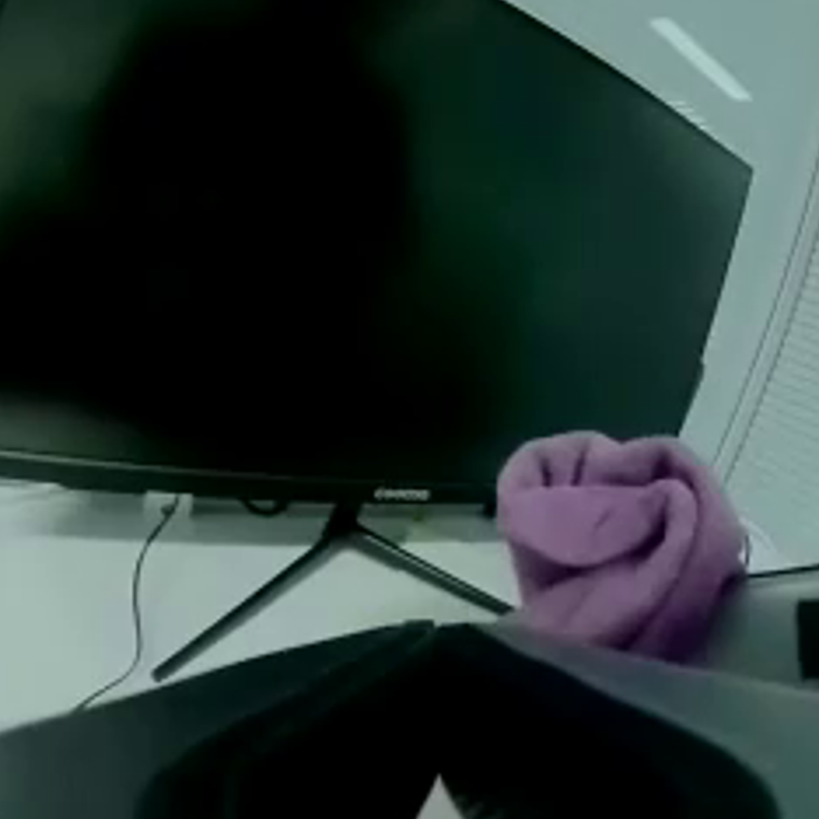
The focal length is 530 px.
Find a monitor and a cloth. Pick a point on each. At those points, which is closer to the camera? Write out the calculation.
Monitor: pixel (341, 183), depth ≈ 30.5 cm
Cloth: pixel (624, 526), depth ≈ 13.0 cm
Depths: 13.0 < 30.5
Closer to the camera: cloth
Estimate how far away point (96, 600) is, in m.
0.321
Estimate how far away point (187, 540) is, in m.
0.410
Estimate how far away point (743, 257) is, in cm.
81.0
